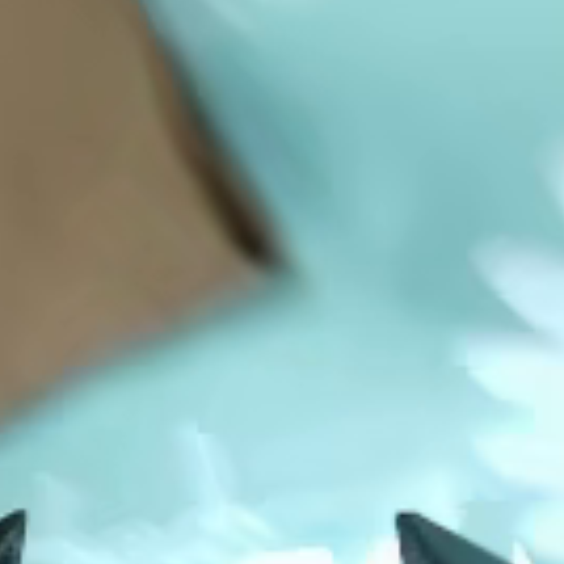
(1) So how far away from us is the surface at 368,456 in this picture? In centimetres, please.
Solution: 22.8 cm.
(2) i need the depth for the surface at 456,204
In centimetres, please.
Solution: I'd say 18.9 cm.
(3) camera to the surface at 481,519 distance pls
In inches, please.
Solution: Roughly 8.6 in.
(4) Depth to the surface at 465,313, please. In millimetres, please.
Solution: 198 mm, roughly.
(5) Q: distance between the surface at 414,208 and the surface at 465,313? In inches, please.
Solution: Roughly 0.9 in.
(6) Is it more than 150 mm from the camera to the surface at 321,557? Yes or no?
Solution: Yes.
